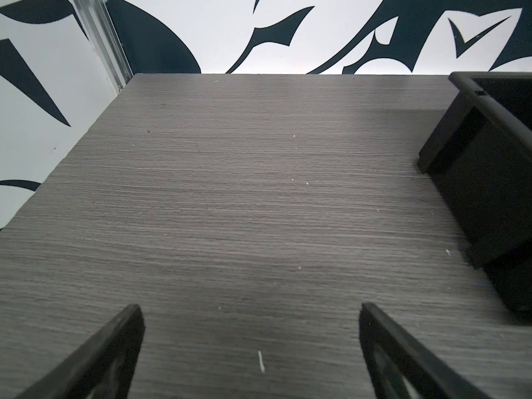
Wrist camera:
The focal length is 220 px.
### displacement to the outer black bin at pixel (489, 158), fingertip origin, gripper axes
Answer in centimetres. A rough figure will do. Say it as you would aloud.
right: eighteen centimetres; up: three centimetres; forward: ten centimetres

